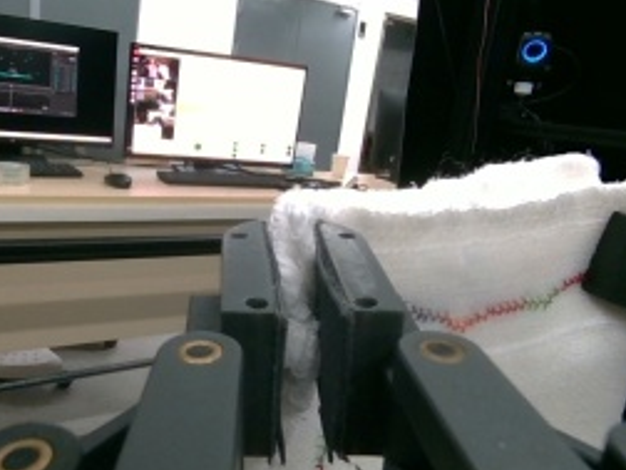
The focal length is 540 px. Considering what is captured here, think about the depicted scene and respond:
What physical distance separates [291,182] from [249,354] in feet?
5.861

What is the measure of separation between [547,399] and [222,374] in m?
0.119

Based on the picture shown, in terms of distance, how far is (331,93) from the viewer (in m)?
5.454

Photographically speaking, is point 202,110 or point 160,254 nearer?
point 160,254

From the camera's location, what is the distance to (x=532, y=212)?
139 millimetres

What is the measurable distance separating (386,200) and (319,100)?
17.786 ft

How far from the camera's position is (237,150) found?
1862 millimetres

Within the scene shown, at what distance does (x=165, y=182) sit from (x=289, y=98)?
56.6cm

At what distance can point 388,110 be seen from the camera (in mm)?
2642

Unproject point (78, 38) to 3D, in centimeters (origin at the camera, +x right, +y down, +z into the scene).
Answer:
(-70.1, -58.9, 152.6)

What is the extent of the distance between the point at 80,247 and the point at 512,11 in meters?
1.211

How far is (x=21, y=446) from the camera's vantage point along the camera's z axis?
54mm

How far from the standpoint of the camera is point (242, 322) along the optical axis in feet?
0.264

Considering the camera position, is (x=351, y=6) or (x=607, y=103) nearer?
(x=607, y=103)

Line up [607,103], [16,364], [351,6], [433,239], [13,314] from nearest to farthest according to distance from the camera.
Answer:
[433,239], [13,314], [607,103], [16,364], [351,6]

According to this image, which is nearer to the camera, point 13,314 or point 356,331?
point 356,331

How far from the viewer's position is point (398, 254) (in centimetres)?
11.5

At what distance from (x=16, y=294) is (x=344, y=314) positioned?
1404 mm

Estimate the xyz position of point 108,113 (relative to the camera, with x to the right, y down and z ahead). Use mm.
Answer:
(-649, -387, 1635)

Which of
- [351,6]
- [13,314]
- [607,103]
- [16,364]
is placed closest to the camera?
[13,314]

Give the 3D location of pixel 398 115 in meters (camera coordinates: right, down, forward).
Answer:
(0.371, -0.534, 2.495)

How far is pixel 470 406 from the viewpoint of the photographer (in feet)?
0.202

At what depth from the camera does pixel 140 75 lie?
162.6cm
